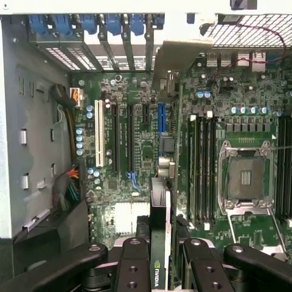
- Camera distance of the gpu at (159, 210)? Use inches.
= 5.1
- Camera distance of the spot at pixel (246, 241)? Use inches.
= 13.0
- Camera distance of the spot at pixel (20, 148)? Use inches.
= 7.8
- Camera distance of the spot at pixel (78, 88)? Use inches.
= 11.7
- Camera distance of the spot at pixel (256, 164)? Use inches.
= 12.7
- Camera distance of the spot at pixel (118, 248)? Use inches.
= 4.2
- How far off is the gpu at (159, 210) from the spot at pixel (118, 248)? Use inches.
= 1.2
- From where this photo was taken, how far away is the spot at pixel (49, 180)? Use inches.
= 10.0
